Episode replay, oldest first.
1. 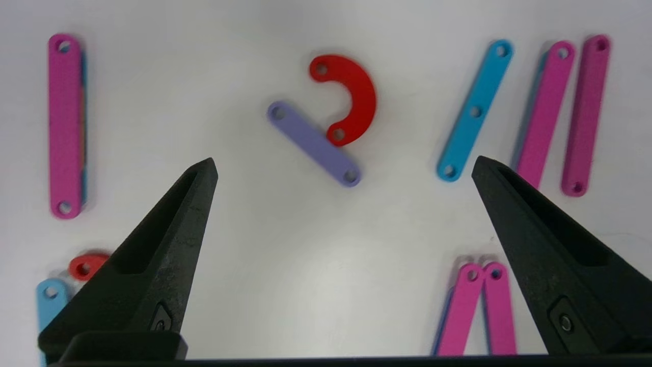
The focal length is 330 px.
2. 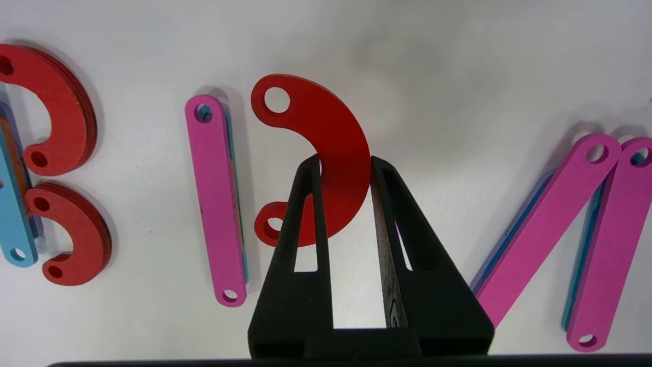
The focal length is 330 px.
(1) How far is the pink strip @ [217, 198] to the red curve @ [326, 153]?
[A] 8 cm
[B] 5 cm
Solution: A
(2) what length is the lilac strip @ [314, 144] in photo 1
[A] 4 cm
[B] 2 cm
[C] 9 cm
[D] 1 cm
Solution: C
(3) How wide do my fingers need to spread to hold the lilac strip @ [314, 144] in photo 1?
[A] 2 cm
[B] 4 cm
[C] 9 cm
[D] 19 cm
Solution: A
